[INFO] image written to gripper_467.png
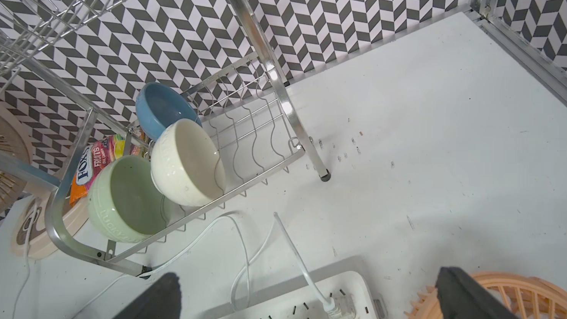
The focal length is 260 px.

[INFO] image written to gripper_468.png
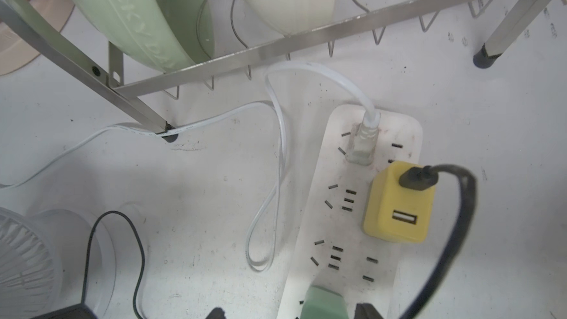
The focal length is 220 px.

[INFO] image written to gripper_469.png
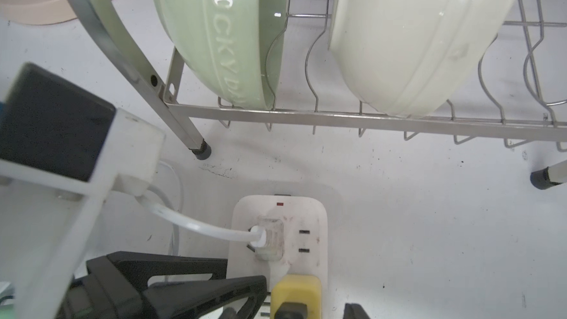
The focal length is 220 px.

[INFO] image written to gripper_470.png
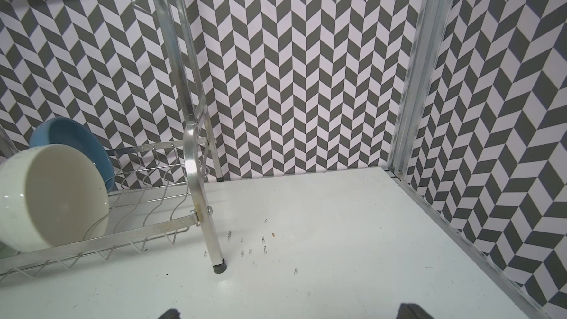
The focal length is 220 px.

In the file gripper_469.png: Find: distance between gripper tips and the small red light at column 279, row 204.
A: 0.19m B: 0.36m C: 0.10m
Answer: C
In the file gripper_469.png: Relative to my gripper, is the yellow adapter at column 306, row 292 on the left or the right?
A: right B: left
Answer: A
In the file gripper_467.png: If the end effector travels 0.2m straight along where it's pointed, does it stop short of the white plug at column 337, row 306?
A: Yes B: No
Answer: B
